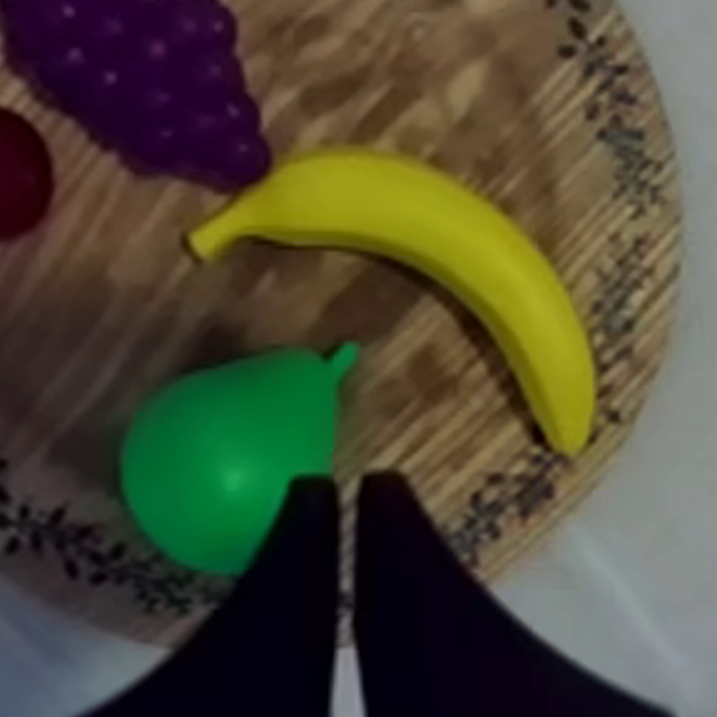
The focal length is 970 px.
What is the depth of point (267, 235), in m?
0.351
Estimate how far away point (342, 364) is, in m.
0.361
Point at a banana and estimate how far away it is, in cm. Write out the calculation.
Position in the image: (347, 200)
Opposite edges: (259, 182), (591, 359)
Apparent size = √((591 - 259)² + (359 - 182)²) = 376 px
Real size ≈ 13.8 cm
Depth = focal length · real size / apparent size = 970 · 13.8 / 376 = 35.6 cm
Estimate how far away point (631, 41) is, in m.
0.376
